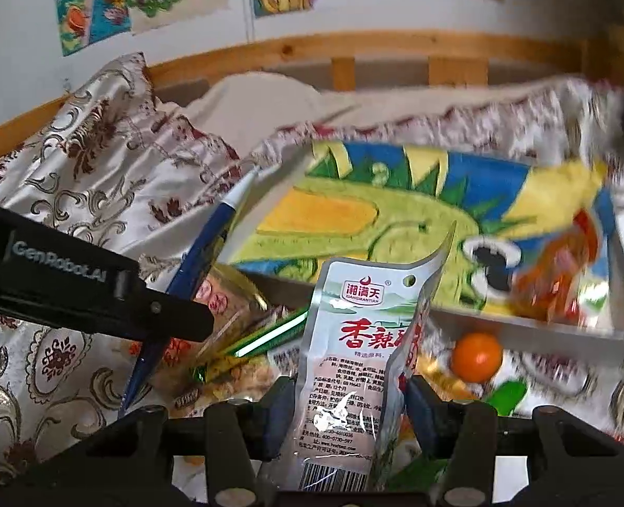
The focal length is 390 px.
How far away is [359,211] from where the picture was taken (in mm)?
411

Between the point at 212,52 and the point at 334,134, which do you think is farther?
the point at 212,52

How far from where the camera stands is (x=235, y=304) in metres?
0.285

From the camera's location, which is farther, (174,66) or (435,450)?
(174,66)

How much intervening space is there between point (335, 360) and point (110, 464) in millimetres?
112

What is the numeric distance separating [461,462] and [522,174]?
41.8 centimetres

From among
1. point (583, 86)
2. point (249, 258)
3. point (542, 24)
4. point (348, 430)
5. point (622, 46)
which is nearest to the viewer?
point (348, 430)

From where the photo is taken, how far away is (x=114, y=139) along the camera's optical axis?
2.016 ft

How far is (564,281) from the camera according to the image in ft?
0.676

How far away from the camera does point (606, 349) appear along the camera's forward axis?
202mm

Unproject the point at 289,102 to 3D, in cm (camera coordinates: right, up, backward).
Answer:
(-4.6, 27.9, -68.4)

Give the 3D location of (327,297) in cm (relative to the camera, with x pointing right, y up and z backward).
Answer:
(0.8, -2.1, -18.7)

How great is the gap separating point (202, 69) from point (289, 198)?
508 millimetres

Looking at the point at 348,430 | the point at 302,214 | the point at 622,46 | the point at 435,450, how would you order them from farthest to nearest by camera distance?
the point at 622,46 → the point at 302,214 → the point at 348,430 → the point at 435,450

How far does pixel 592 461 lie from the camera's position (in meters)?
0.052

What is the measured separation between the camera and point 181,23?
76.1cm

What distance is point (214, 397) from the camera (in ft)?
0.727

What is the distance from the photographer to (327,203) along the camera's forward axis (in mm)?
432

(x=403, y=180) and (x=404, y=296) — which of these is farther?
(x=403, y=180)

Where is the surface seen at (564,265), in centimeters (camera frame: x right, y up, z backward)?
(15.7, -0.4, -20.9)

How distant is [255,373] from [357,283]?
0.093 m

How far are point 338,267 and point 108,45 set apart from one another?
3.204ft

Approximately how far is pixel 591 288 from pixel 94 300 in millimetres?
330
